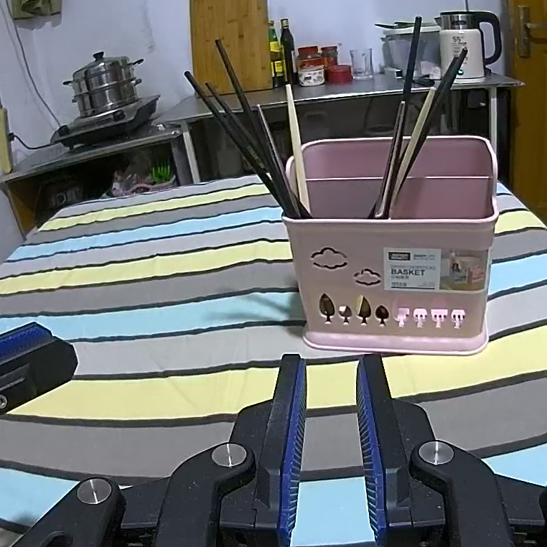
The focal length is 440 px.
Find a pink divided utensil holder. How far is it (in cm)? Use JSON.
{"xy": [403, 283], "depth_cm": 30.1}
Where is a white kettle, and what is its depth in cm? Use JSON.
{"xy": [464, 24], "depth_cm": 120.1}
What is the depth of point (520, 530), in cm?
6.2
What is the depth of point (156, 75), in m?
1.598
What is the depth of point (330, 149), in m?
0.361
